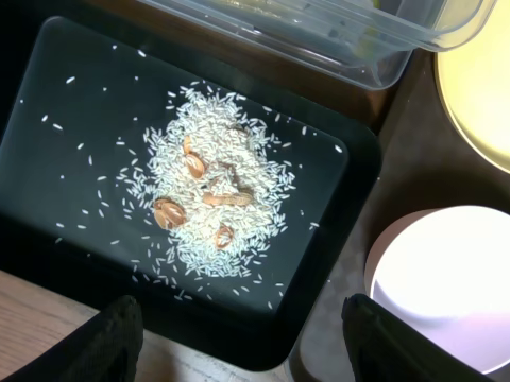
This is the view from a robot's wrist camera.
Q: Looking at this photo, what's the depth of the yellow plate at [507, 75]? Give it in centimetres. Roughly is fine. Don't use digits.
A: Twenty-five centimetres.
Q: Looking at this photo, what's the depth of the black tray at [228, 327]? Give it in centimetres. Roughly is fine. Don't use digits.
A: Twenty-eight centimetres.
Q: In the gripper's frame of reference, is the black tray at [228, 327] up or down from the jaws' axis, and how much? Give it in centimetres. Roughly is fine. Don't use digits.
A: Down fifteen centimetres.
